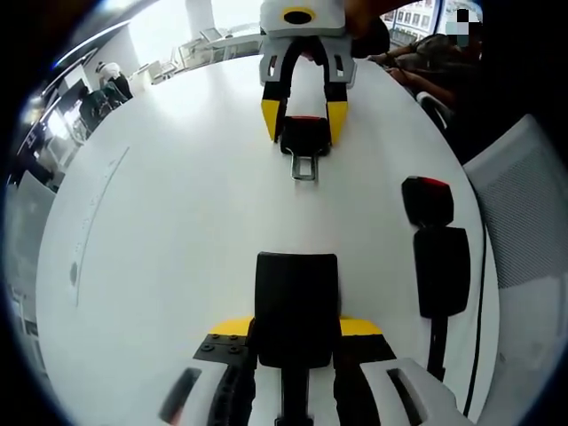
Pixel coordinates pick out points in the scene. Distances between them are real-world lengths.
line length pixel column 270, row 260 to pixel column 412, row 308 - 12.1 cm
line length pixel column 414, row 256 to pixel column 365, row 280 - 5.2 cm
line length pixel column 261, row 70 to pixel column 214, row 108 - 13.5 cm
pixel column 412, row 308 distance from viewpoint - 12.1 cm
